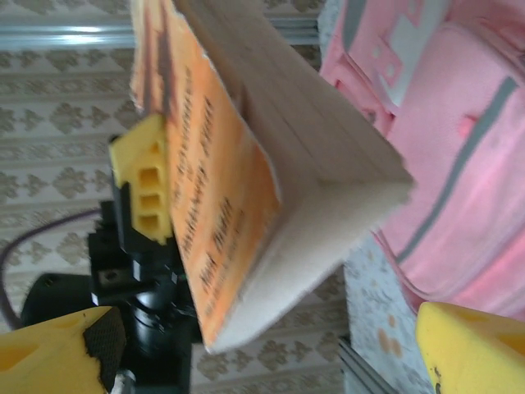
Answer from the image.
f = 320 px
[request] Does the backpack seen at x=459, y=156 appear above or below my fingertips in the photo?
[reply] above
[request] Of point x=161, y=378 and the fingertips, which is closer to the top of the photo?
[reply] the fingertips
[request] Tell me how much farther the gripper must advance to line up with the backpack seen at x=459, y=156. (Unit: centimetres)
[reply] ~14.0cm
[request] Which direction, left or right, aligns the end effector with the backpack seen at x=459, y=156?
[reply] right
